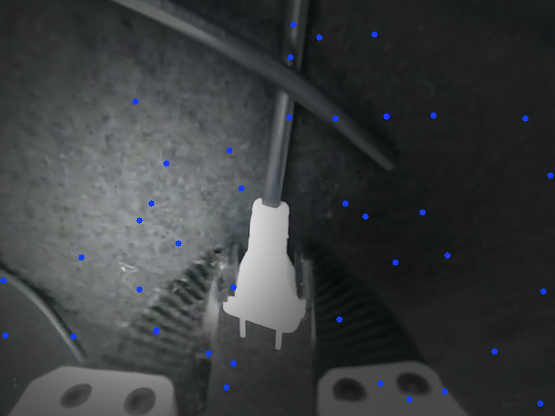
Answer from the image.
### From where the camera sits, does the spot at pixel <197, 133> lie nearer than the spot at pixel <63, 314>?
yes

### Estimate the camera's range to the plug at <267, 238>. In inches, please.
4.1

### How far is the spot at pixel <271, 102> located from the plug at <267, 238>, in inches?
1.4

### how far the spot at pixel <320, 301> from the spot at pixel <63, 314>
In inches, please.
3.9

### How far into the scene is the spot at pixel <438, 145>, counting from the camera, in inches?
3.5

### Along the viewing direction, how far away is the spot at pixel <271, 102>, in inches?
3.4

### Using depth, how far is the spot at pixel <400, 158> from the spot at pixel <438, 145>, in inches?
0.3

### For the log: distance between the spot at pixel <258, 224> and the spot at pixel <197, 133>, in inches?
1.1

